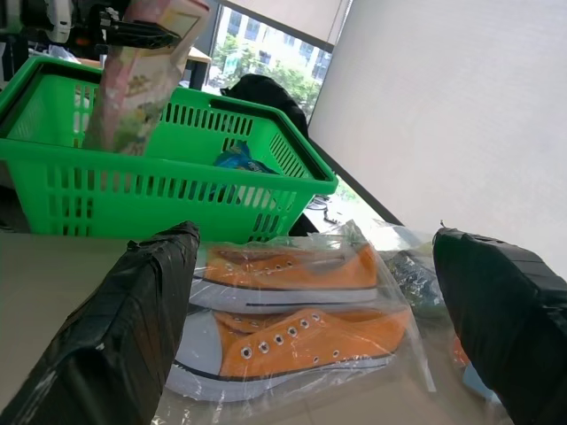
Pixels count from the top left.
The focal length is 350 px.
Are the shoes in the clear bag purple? No, the shoes in the clear bag are orange.
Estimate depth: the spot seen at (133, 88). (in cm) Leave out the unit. 37.8
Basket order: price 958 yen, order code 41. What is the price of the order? The price of the order is 958 yen.
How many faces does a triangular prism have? A triangular prism has five faces.
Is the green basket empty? No, there are things inside the green basket.
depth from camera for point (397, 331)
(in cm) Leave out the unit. 37.2
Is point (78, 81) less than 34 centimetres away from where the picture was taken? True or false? false
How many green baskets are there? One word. One
